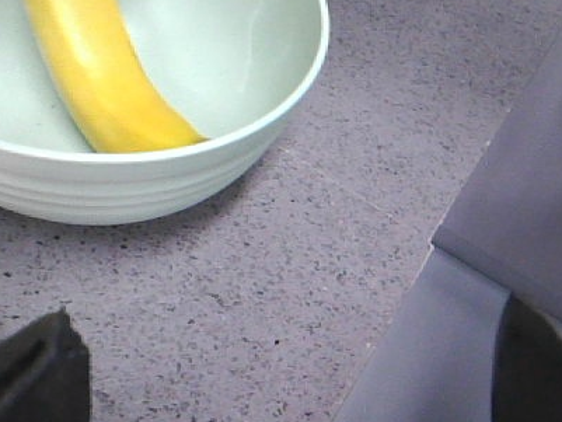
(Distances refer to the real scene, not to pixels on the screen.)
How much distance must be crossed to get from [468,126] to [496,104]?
0.112 feet

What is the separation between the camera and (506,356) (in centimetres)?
10.8

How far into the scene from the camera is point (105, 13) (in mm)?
322

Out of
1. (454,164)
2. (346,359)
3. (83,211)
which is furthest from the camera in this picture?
(454,164)

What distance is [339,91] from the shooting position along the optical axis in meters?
0.417

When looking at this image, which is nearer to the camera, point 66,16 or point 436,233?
point 66,16

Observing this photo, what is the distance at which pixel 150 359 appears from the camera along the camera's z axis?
0.957 feet

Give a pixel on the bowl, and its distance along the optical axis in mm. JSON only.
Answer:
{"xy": [254, 38], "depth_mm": 349}

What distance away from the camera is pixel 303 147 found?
382mm

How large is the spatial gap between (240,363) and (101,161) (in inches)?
4.48

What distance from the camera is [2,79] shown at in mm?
350

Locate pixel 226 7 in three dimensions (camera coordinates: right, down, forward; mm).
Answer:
(-28, -105, 360)

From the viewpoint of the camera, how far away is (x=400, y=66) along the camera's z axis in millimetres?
445

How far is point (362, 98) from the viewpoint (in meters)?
0.418

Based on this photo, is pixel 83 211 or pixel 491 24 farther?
pixel 491 24

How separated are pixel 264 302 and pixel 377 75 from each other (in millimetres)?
186

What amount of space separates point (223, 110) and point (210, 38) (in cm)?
4.1

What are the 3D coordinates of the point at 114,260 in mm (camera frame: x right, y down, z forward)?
(-76, 22, 317)
